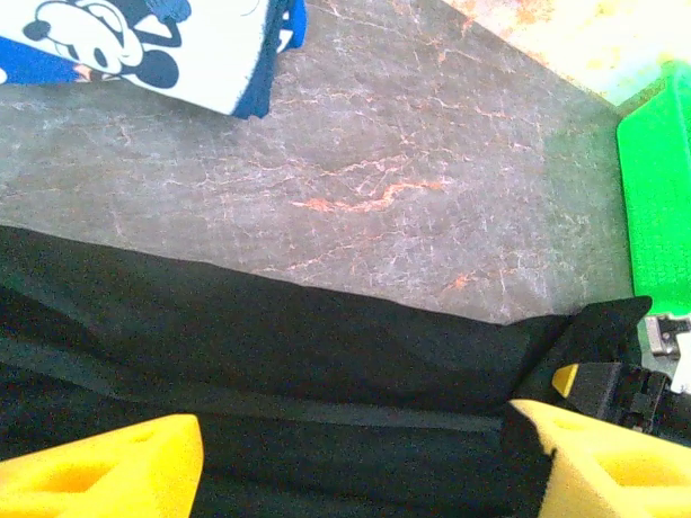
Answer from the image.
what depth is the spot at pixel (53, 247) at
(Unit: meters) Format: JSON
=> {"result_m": 0.267}
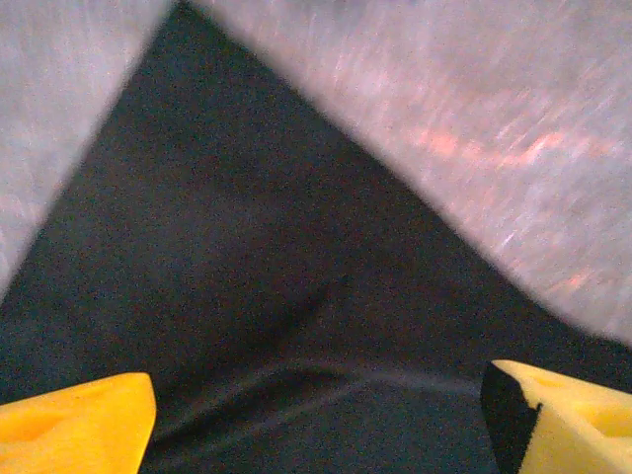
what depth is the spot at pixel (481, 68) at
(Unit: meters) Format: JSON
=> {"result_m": 0.237}
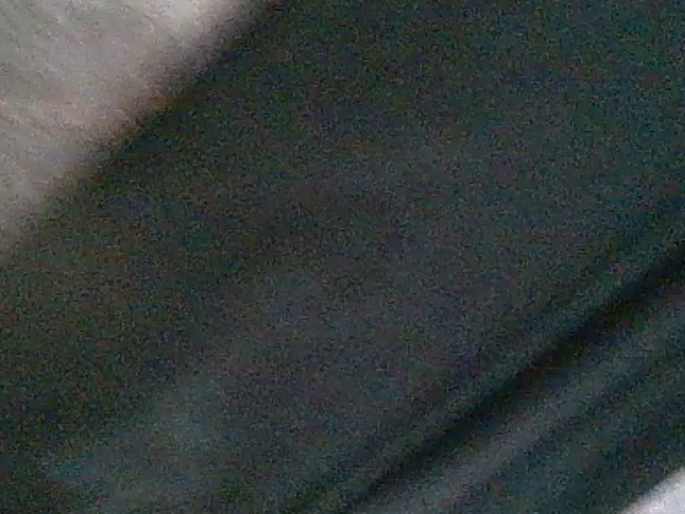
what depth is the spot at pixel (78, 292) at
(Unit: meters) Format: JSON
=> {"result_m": 0.138}
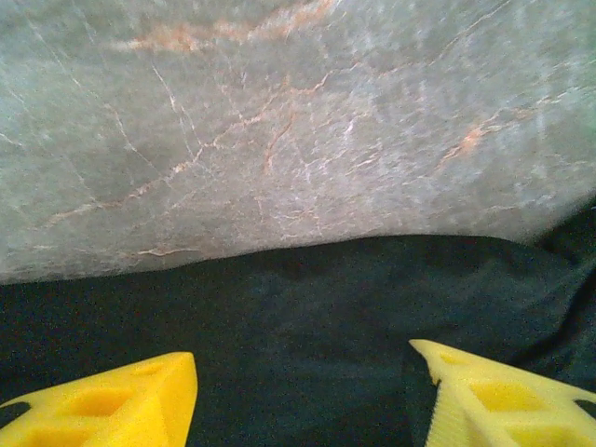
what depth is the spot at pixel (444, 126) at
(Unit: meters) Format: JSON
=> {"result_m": 0.201}
